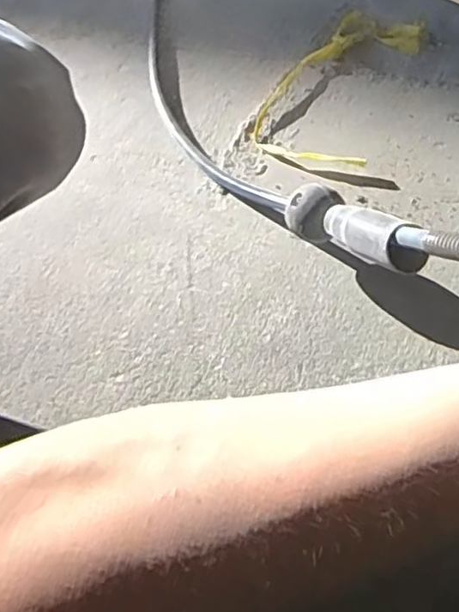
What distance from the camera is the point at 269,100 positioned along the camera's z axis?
0.667 meters

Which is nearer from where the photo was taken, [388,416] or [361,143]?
[388,416]

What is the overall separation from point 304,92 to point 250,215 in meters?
0.185

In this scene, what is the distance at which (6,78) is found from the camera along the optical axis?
36.7cm

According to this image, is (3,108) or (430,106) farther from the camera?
(430,106)

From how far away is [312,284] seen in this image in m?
0.519

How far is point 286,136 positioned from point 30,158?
31.6 centimetres

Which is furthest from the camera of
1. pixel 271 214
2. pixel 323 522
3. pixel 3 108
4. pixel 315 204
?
pixel 271 214

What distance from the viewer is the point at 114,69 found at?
763 millimetres

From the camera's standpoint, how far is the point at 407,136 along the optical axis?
59.5 centimetres

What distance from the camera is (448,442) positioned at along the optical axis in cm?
19.4

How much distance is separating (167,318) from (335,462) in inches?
13.16

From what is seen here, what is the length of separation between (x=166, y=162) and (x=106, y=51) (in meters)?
0.246

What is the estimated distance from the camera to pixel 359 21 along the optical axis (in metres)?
0.712

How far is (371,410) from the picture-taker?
0.218 metres

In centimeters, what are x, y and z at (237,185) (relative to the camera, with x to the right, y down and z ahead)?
(0.7, -11.2, 58.8)

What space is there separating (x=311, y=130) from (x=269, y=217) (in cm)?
12.8

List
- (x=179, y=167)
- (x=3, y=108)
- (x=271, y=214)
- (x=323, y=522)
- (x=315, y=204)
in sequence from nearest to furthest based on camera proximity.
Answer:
(x=323, y=522) → (x=3, y=108) → (x=315, y=204) → (x=271, y=214) → (x=179, y=167)

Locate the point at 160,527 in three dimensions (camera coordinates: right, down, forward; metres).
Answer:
(-0.020, 0.066, 0.213)

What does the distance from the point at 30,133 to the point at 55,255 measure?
0.753ft

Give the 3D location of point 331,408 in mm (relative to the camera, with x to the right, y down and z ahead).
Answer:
(36, 35, 227)

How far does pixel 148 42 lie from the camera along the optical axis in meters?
0.767

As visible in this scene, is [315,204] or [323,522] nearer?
[323,522]
